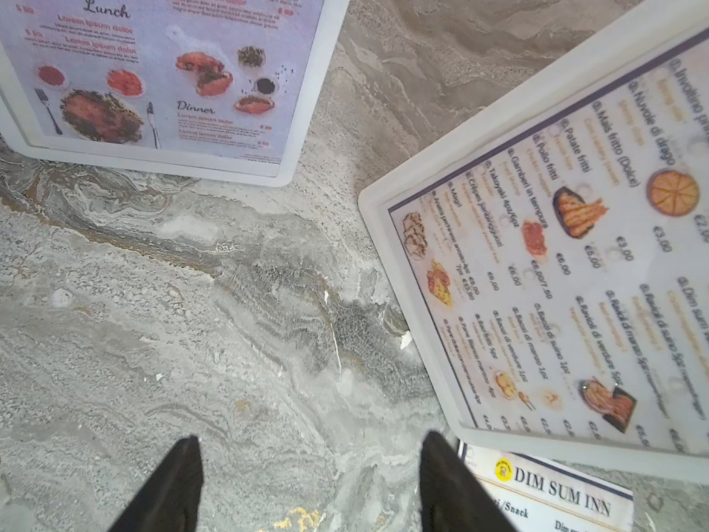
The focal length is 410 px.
gripper-frame vertical shift to the Dim Sum Inn menu seen at <651, 262> ... 0.4 cm up
the Dim Sum Inn menu seen at <651, 262> forward offset from fingertips along the approach axis ... 7.0 cm
required lateral move for the Dim Sum Inn menu seen at <651, 262> ... right
